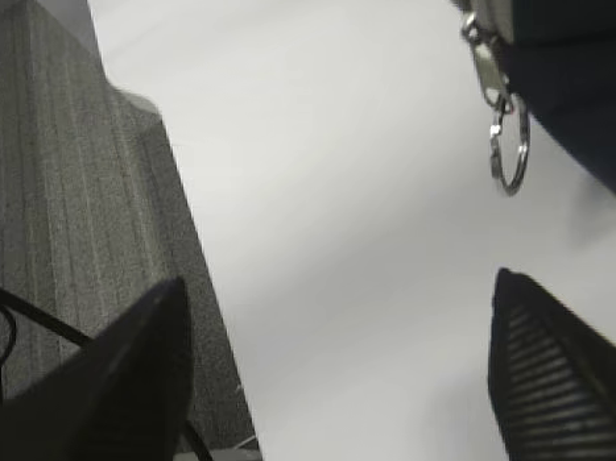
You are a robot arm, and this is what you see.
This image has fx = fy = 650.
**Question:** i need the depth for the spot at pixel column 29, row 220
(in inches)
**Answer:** About 63.7 in

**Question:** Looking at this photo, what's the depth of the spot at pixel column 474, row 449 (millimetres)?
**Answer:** About 193 mm

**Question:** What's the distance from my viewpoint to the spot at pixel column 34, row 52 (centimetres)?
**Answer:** About 207.1 cm

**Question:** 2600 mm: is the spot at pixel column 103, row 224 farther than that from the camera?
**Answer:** No

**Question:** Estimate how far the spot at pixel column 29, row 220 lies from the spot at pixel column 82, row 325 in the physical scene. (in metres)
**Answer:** About 0.405 m

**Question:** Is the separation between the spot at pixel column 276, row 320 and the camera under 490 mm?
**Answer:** Yes

